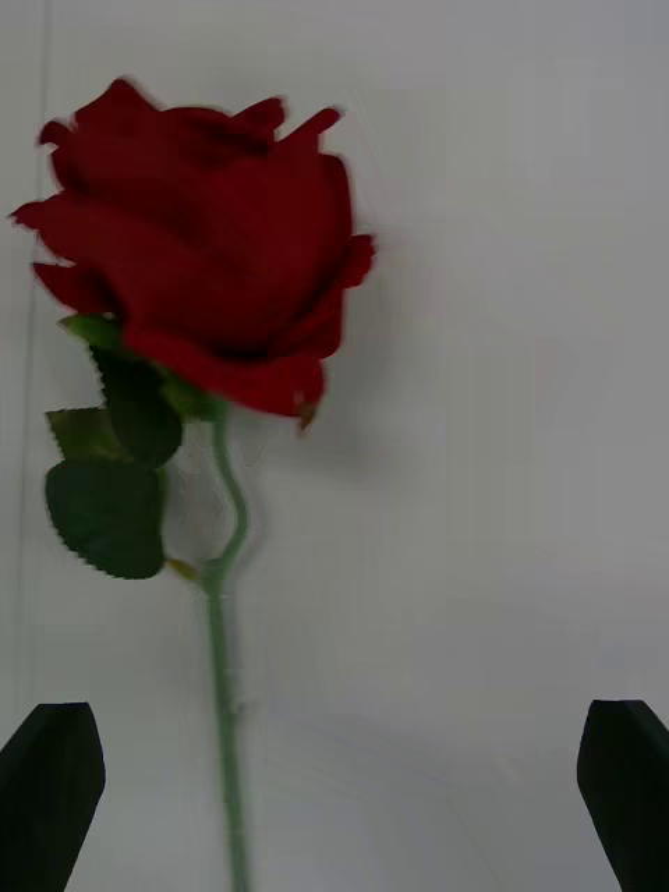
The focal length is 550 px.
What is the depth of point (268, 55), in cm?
17.3
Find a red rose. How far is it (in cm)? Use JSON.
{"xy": [209, 248], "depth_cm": 11.9}
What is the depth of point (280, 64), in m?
0.173
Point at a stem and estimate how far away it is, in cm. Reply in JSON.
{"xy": [212, 577], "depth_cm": 20.1}
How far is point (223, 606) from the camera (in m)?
0.206
